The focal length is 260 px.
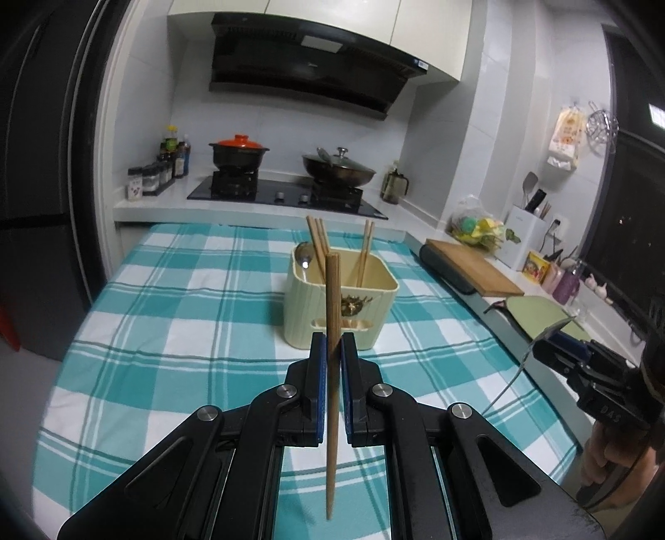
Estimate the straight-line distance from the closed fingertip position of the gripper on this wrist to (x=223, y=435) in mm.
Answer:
80

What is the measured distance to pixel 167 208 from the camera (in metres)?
0.633

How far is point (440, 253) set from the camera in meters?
0.723

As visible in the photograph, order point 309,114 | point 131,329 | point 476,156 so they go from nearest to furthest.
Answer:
point 131,329 → point 476,156 → point 309,114

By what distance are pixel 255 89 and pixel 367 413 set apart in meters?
1.332

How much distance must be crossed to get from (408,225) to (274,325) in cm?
74.3

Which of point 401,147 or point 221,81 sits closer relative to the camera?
point 221,81

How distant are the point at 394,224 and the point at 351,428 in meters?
0.942

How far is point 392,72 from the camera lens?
0.864 m

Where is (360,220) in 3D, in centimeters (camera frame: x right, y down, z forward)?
(10.6, -19.2, 88.2)

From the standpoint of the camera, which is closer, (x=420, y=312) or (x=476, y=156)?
(x=420, y=312)

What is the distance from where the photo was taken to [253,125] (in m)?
1.049

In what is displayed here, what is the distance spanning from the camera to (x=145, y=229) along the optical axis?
0.645m

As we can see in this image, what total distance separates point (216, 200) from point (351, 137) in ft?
2.651

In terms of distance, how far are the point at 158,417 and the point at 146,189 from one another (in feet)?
2.558

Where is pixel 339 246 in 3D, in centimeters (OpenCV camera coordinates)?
(2.6, -8.6, 77.2)

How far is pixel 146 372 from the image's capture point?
0.266 m

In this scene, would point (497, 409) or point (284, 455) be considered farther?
point (497, 409)

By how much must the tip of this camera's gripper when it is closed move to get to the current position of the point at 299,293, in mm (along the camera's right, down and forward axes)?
(-42, -9, 214)

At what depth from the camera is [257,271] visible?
1.817 feet

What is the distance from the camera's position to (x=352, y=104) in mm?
1022

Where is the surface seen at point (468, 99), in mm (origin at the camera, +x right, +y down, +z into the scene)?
(585, -748, 782)

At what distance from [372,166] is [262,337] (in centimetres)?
121.0

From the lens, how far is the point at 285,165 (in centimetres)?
120.6

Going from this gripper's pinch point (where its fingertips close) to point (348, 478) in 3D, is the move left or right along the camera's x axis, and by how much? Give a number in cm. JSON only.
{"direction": "right", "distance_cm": 2.0}

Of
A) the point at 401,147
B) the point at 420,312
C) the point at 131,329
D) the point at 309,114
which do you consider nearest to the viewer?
the point at 131,329

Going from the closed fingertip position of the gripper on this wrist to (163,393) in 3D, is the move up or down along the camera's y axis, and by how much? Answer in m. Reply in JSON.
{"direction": "down", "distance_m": 0.117}
